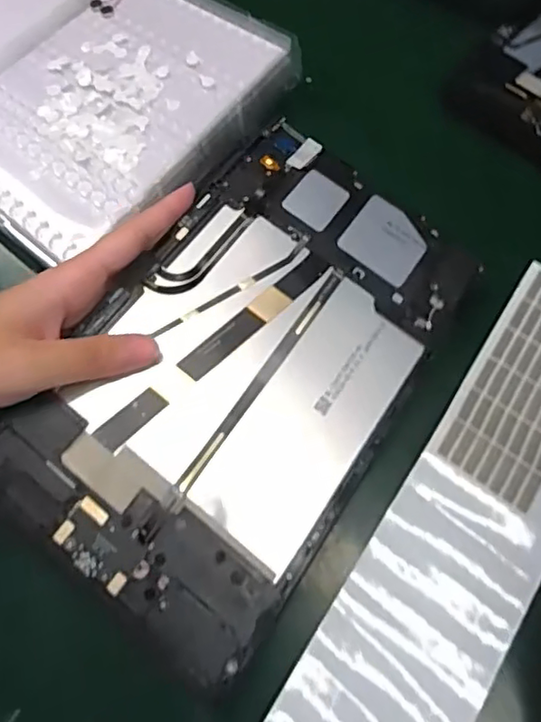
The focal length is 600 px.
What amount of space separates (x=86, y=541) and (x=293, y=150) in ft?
0.73

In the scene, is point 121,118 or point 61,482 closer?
point 61,482

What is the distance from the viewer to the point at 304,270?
1.041ft

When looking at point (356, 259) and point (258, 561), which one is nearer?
point (258, 561)

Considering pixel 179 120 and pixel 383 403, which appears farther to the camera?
pixel 179 120

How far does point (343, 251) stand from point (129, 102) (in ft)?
0.57

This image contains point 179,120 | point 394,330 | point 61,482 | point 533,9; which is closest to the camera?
point 61,482

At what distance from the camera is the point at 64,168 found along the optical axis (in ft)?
1.14

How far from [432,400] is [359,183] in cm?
12.4

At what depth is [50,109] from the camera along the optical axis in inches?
14.24

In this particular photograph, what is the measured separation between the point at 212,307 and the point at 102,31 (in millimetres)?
234

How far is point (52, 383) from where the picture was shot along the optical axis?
0.908 ft

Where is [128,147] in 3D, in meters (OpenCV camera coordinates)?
(-0.088, -0.135, 0.350)

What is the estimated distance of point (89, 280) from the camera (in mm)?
279

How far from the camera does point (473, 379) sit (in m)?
0.33

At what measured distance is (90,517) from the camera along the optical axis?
281 mm

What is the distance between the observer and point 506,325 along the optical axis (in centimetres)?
34.4

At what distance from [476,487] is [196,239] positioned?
185 millimetres

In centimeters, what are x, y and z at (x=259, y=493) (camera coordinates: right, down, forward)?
(-0.5, 5.4, 29.5)

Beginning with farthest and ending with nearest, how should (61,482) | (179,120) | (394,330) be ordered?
(179,120)
(394,330)
(61,482)

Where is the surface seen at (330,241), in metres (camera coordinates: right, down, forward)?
(0.033, -0.069, 0.322)

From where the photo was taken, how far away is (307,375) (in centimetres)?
30.6

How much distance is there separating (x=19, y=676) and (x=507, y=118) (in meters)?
0.40
